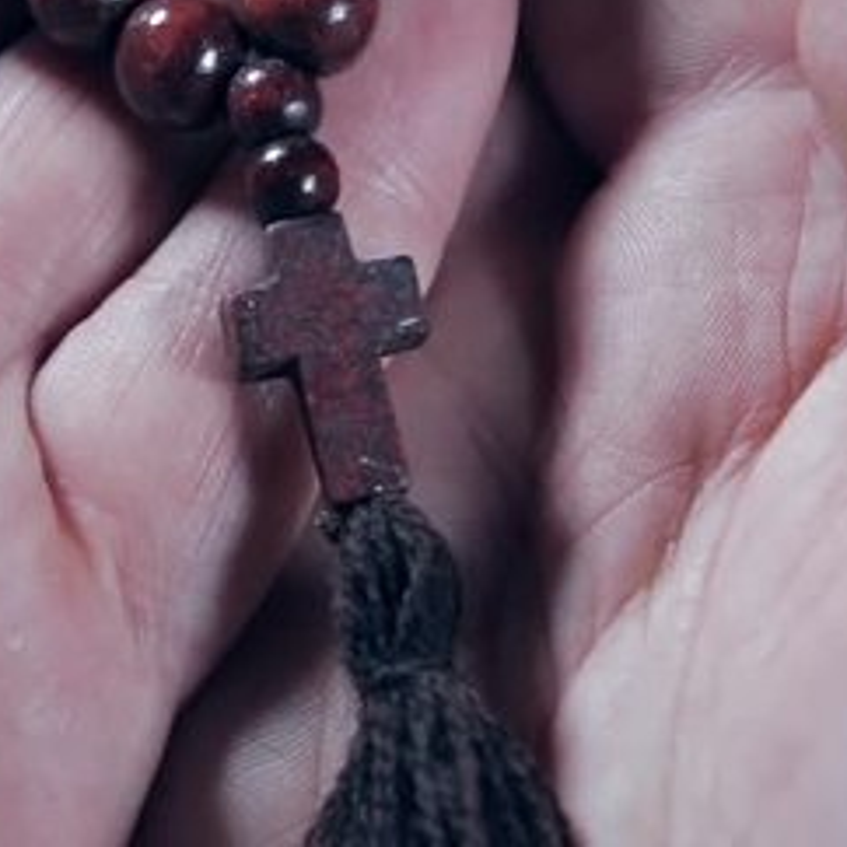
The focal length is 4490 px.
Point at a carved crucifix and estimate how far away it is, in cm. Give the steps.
Pixel: (334, 348)
Endpoints: (302, 218), (369, 495)
Apparent span = √((369 − 302)² + (495 − 218)²) = 285 px
True span ≈ 2.3 cm
Depth = focal length × true span / apparent span = 4490 × 2.3 / 285 = 36.2 cm
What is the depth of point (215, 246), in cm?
36.6
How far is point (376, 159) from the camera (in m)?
0.37
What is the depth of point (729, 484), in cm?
35.2
